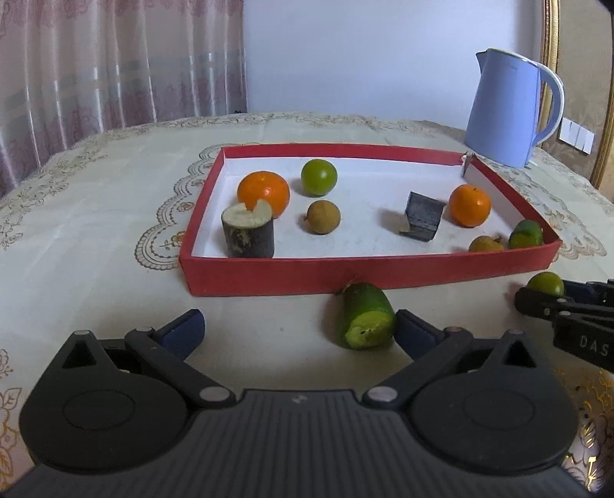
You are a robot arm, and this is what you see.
Is a finger opening of 3.6 centimetres too small for the brown round fruit located at (322, 217)? Reply YES or NO.
Answer:
NO
Consider the patterned cloth located at (92, 232). Is the red tray located at (376, 175) to its right or its left in the image?
Answer:
right
The patterned cloth located at (92, 232) is where the green tomato located at (318, 175) has to end up. Which way does it move, left or right?
Answer:
left
In relation to the patterned cloth located at (92, 232), is the brown round fruit located at (322, 217) right or left in the image?
Answer:
right
Is the red tray located at (376, 175) a place that the brown round fruit located at (322, 217) reaches by moving closer to the camera or farther from the camera?
Answer:
farther
